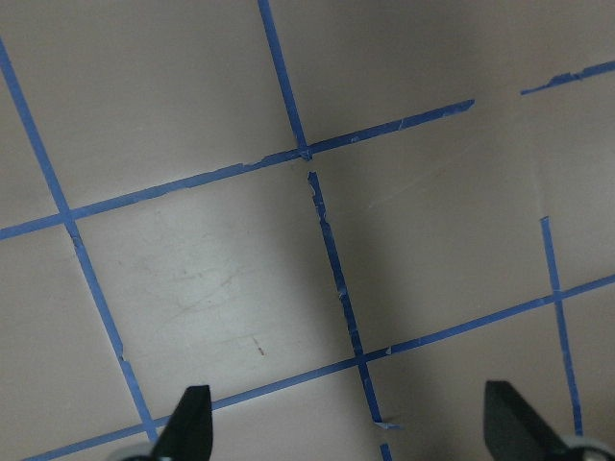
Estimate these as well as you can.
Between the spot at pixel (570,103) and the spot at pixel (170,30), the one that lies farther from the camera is the spot at pixel (570,103).
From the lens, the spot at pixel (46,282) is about 44.3 centimeters away.
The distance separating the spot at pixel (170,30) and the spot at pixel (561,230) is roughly 46.6 centimeters.
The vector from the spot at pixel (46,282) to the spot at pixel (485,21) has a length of 51.5 centimeters.
